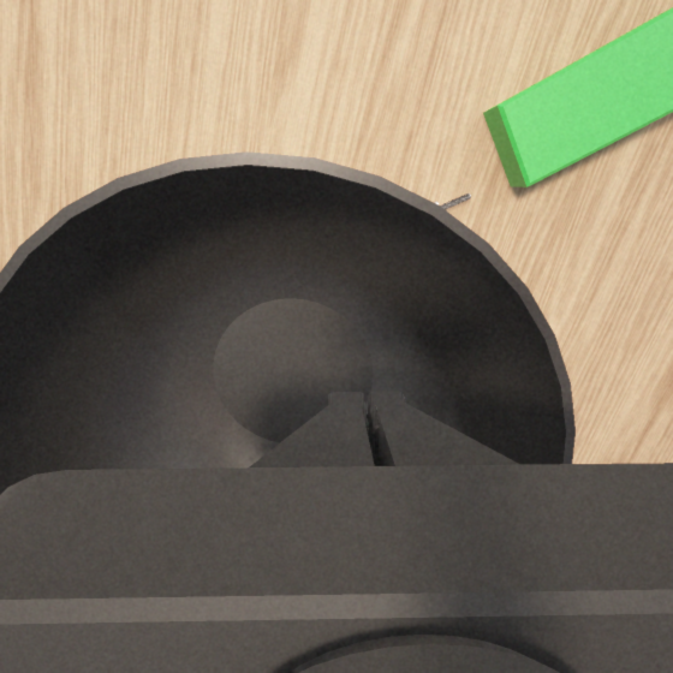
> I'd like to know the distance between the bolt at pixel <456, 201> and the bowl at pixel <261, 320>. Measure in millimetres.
about 103mm
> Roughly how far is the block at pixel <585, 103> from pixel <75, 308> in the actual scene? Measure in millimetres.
about 203mm
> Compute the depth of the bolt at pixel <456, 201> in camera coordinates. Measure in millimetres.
about 188mm
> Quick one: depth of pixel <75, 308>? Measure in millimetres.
about 158mm
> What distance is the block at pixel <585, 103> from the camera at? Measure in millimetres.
about 161mm
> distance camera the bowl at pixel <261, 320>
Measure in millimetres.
about 207mm
